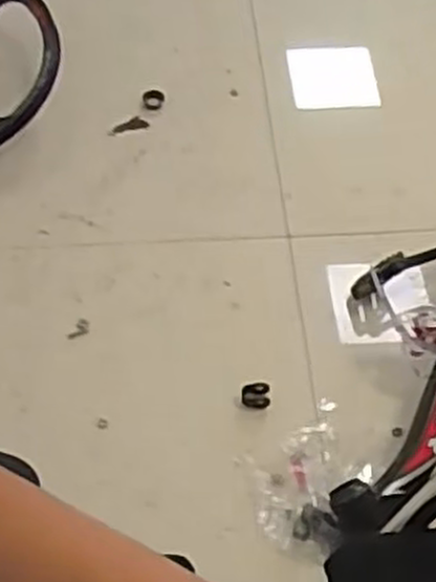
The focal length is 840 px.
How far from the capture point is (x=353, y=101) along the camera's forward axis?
1931 millimetres

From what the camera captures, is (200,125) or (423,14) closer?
(200,125)

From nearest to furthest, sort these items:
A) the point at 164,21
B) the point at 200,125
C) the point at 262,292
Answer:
the point at 262,292 → the point at 200,125 → the point at 164,21

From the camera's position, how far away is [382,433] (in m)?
1.226

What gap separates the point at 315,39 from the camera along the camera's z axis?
2.014 metres

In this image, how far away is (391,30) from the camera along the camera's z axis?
75.42 inches

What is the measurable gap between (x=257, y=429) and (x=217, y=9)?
3.203ft

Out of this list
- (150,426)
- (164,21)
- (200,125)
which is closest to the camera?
(150,426)

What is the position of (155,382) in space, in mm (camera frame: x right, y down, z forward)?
(-97, 143, 1300)

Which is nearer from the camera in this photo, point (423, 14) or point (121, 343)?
point (121, 343)

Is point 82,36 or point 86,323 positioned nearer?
point 86,323

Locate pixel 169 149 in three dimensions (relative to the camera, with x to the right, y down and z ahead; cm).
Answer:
(-9.0, -25.9, 159.4)

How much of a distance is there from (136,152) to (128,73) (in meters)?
0.206

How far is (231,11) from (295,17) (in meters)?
0.227

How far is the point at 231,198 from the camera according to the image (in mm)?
1520

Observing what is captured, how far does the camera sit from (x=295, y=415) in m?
1.264

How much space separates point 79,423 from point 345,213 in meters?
0.663

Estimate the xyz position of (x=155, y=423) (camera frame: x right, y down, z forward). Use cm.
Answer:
(-9.5, 20.0, 126.0)

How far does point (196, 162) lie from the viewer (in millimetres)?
1577

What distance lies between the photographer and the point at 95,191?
1.537 meters

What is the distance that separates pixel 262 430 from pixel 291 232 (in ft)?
1.395

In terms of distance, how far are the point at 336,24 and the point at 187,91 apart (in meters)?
0.496

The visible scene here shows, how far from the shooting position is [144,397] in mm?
1285
